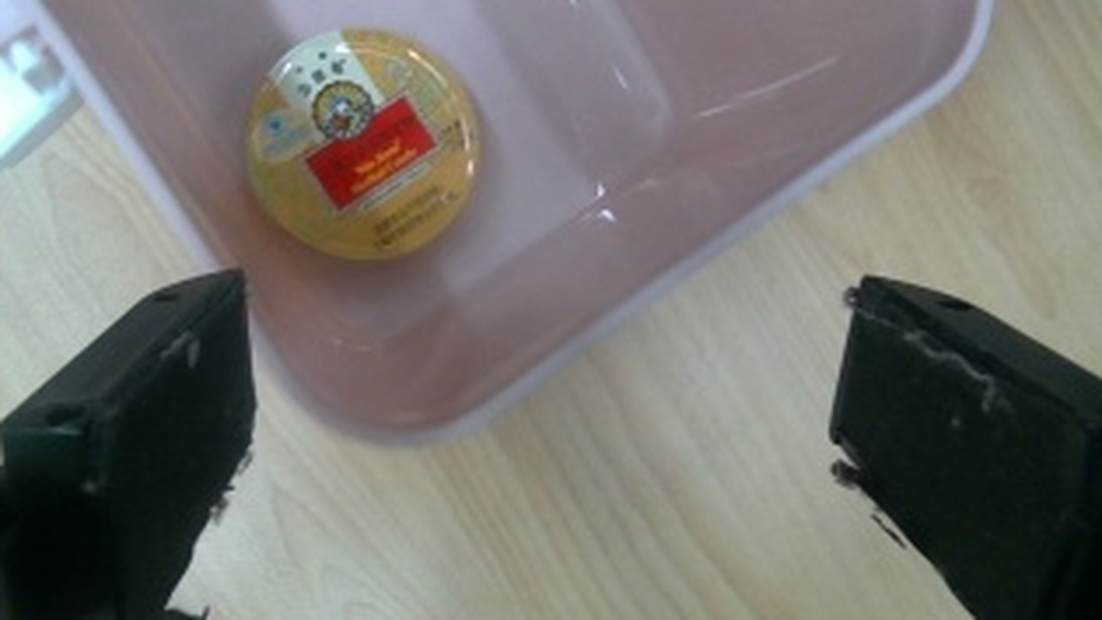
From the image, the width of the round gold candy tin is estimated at 2.7 in.
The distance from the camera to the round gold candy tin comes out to 8.9 in.
